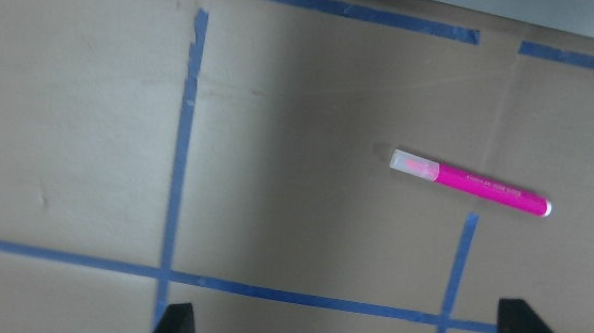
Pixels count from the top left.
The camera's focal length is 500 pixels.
(1) Under 70 cm from my fingertips to the pink pen?
1) Yes 2) No
Solution: 1)
